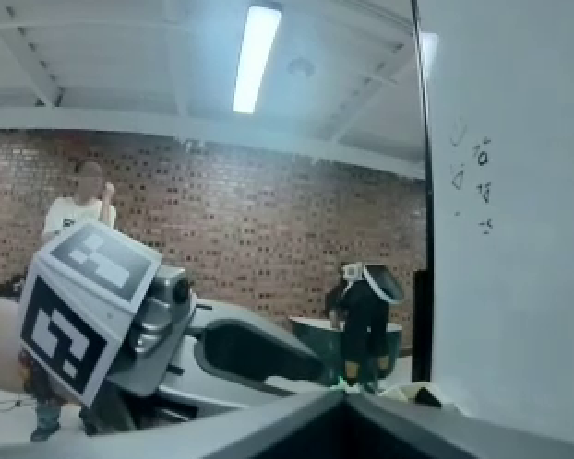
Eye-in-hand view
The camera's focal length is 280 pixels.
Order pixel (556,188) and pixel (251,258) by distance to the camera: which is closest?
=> That would be pixel (556,188).
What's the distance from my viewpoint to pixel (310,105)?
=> Roughly 2.88 meters.
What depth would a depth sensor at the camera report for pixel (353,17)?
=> Somewhere near 1.78 meters.
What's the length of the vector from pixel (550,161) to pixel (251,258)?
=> I get 2.83 meters.
